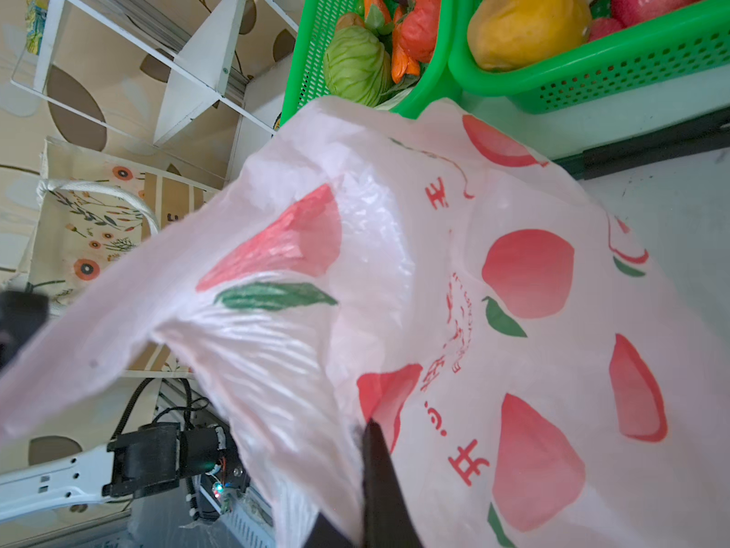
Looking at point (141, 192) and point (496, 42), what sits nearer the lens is point (496, 42).
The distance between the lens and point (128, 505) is 69.8 cm.
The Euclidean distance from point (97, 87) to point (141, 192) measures 30.0 cm.
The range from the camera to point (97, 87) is 61.5 cm.
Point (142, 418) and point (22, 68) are 68.8 cm apart.
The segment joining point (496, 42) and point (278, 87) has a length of 58.9 cm.
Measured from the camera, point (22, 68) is 53.5 cm away.
